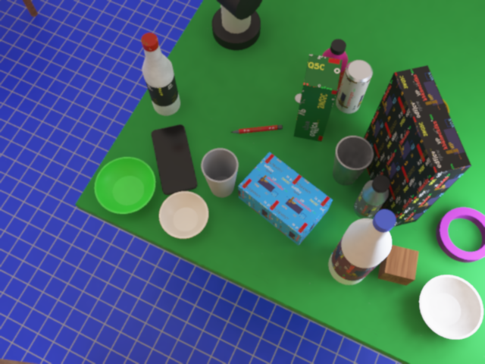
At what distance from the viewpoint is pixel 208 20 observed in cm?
125.7

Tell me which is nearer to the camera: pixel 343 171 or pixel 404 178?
pixel 404 178

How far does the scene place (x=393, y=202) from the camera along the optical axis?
100.1 centimetres

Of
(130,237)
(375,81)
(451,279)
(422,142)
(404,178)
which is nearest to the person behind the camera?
(422,142)

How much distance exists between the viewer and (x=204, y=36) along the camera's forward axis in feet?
4.069

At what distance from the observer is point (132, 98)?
1927 mm

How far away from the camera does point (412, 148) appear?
2.821 ft

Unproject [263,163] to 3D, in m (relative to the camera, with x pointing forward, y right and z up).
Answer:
(1.046, 0.041, 0.037)

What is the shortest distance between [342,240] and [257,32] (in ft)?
1.818

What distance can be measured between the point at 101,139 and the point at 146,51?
954 millimetres

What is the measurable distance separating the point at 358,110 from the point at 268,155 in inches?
10.02

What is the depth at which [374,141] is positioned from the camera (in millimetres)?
1028

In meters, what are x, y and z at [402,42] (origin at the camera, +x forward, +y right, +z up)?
(1.230, 0.372, 0.324)

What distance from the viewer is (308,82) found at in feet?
3.115

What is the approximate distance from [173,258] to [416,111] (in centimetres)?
106.4

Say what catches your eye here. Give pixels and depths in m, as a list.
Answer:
- bowl [183, 214]: 1.074 m
- can [354, 86]: 1.056 m

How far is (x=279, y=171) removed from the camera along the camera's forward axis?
3.409ft

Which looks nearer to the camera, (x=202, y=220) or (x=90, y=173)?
(x=202, y=220)
